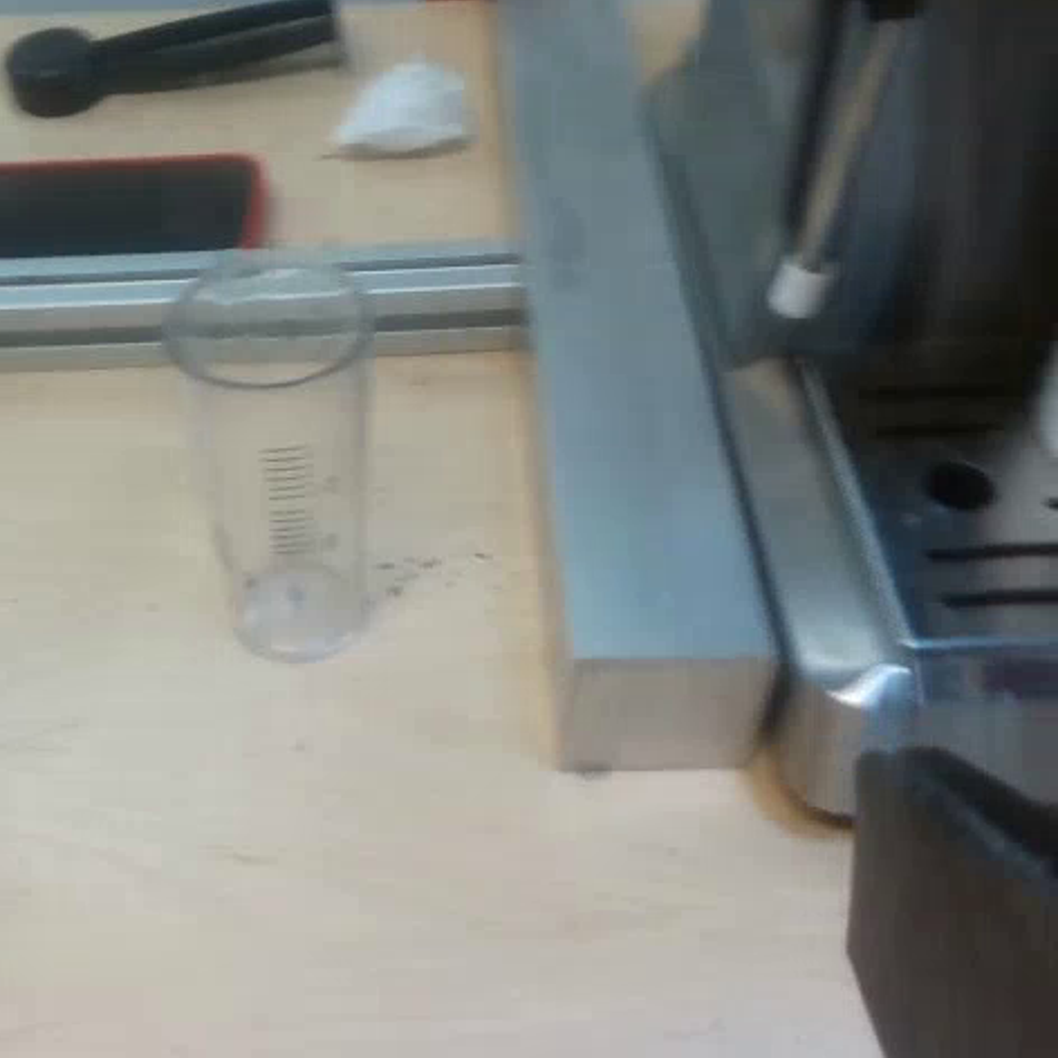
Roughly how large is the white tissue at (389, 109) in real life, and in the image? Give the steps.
Physical size ≈ 5.1 cm
Opposite edges: (349, 115), (464, 98)
Apparent size = √((464 - 349)² + (115 - 98)²) = 116 px
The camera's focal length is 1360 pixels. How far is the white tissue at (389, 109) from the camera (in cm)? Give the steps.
Depth = focal length × physical size / apparent size = 1360 × 5.1 / 116 = 59.8 cm
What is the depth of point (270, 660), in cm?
40.5
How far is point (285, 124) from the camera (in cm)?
61.1
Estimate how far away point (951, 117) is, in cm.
33.8
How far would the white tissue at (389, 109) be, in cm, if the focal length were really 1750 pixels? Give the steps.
Depth = focal length × physical size / apparent size = 1750 × 5.1 / 116 = 76.9 cm
